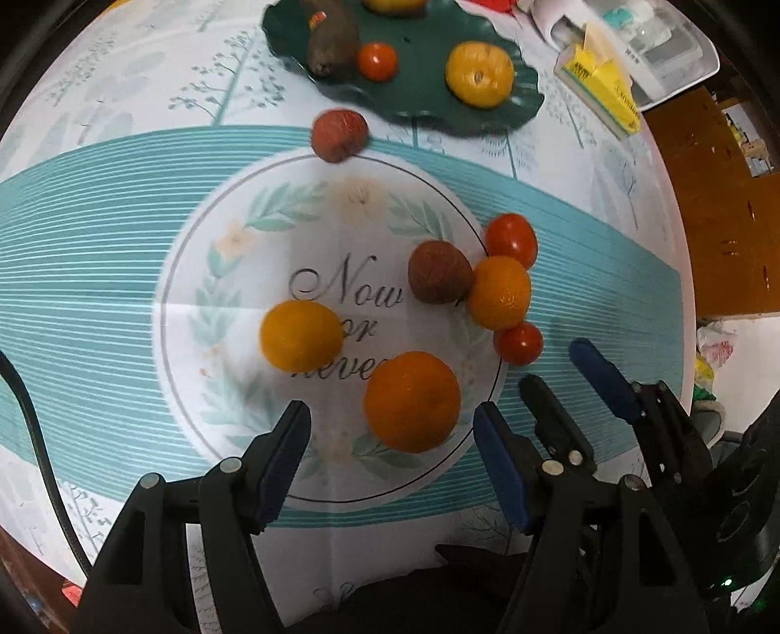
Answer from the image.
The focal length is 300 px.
Would sliding the small yellow fruit near (302, 335) a little rightward in the image bring it nearer to the tomato near (510, 236)? Answer: yes
If the image were wrongly displayed as its mirror image, which way would one look from the tomato near (510, 236) to find the small yellow fruit near (302, 335), left or right? Answer: right
Cropping away the upper part of the picture bit by bit, which of the reddish-brown fruit near (340, 133) or the tomato near (510, 236) is the last to remain? Answer: the tomato
Once the picture is rotated 180 degrees, which would have the smaller top-origin y pixel value, the tomato near (510, 236) or the reddish-brown fruit near (340, 133)? Answer: the tomato
